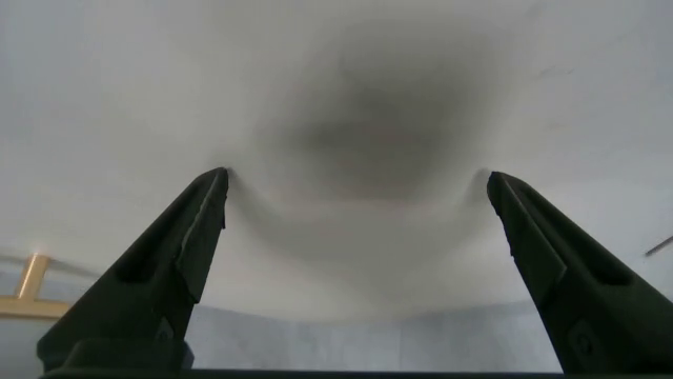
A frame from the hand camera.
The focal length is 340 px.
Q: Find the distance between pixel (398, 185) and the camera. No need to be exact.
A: 203 mm.
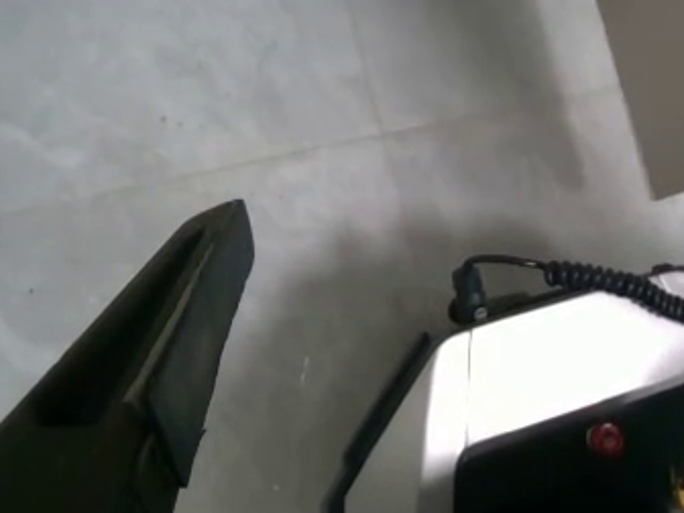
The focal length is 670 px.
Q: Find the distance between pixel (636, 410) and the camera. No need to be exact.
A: 524 mm.
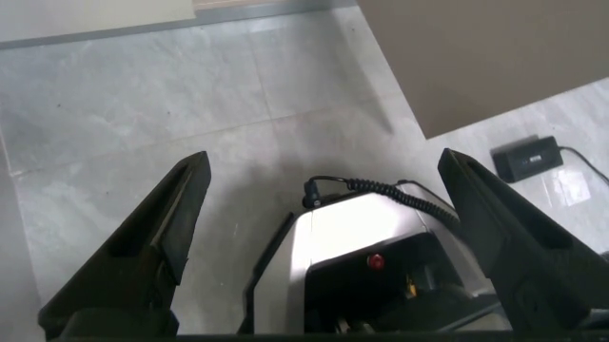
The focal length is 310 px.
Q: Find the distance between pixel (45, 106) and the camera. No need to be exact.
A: 671 mm.
